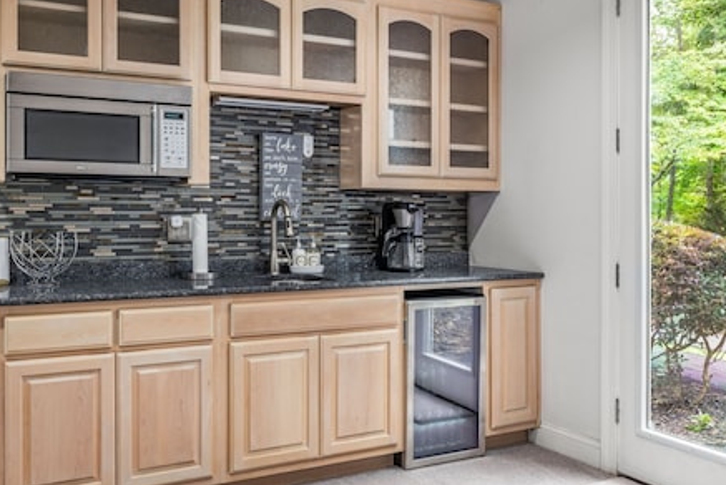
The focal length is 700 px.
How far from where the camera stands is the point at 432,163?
3.71m

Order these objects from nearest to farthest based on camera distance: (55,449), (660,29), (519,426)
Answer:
(55,449) < (660,29) < (519,426)

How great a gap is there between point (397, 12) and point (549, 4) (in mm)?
764

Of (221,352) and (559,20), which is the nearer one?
(221,352)

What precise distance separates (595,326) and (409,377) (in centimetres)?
91

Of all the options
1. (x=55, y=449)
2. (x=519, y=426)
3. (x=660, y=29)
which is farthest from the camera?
(x=519, y=426)

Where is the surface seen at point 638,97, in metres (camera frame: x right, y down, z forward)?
(1.20, -0.64, 3.14)

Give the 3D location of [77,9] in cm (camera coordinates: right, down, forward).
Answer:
(-118, -96, 284)

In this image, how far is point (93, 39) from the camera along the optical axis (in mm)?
2856

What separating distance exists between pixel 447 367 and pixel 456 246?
0.99 metres

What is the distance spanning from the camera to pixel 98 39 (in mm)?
2863

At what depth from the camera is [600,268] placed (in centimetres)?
335

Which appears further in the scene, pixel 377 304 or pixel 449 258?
pixel 449 258

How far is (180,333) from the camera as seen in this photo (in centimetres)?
274

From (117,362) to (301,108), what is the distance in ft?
5.07

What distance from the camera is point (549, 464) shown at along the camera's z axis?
135 inches

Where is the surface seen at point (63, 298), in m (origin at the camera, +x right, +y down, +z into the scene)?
(-1.08, 0.20, 2.49)

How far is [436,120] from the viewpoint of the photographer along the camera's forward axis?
3.70 meters

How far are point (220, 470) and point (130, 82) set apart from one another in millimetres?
1658

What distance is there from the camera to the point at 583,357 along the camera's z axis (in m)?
3.45

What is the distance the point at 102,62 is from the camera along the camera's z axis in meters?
2.87

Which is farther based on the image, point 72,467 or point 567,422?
point 567,422

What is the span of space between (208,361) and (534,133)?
204 centimetres
